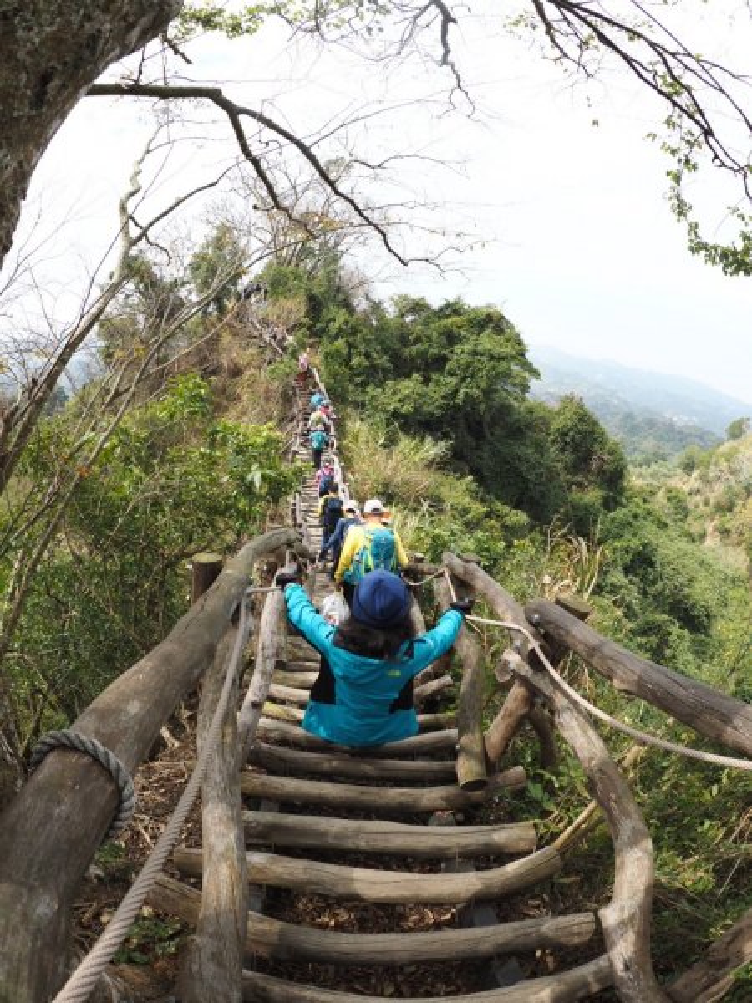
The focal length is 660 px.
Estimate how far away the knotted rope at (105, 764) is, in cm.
142.7
